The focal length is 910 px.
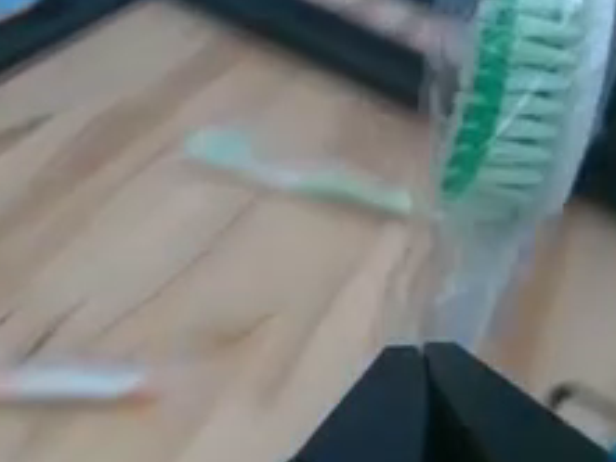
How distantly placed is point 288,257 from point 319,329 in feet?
0.182

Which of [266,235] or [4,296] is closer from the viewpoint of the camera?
[4,296]

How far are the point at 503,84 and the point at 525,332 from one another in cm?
39.5

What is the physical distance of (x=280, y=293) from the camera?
18.55 inches

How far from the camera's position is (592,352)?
50.5 centimetres

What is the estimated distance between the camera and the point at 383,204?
56.0 centimetres

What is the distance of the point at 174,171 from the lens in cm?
52.6

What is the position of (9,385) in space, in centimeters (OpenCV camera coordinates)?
(-12.3, 6.4, 37.8)

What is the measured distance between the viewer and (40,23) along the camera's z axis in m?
0.587

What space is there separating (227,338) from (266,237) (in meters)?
0.085

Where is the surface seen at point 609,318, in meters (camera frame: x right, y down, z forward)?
(0.181, 0.053, 0.536)

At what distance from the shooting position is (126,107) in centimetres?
56.4

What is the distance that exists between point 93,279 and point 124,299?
1.9 cm

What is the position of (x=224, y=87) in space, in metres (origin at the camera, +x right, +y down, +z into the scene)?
(-0.056, -0.098, 0.616)

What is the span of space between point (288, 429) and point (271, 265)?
110mm

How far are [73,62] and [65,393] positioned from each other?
0.900 feet

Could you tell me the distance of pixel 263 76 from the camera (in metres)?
0.646

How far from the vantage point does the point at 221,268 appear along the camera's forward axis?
0.472m

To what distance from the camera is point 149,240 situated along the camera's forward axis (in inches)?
18.67
